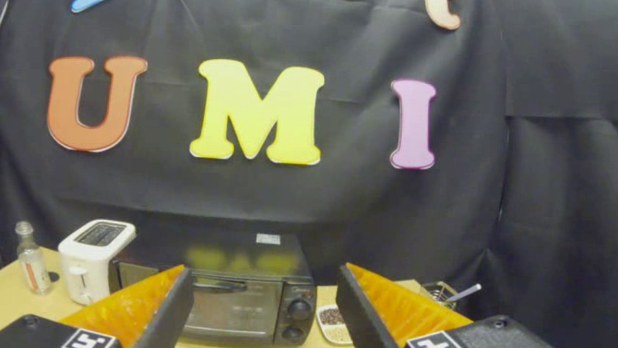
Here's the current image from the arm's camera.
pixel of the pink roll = No pink roll in this image.
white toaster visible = Yes.
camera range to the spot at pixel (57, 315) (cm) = 36
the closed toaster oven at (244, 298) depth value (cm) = 42
